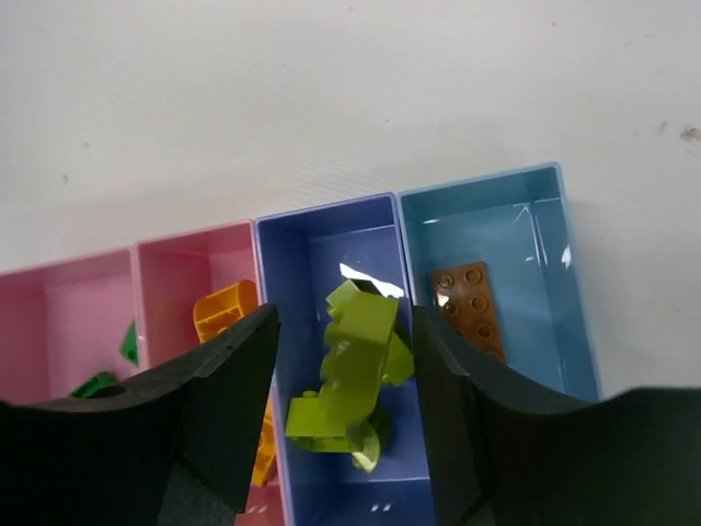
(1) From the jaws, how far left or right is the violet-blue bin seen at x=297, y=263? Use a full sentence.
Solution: The lateral shift required before the jaws line up with the violet-blue bin seen at x=297, y=263 is 33 millimeters to the left.
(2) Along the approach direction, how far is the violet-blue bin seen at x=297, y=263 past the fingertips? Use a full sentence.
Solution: The forward offset of the violet-blue bin seen at x=297, y=263 from the gripper's fingertips along the tool axis is 85 millimeters.
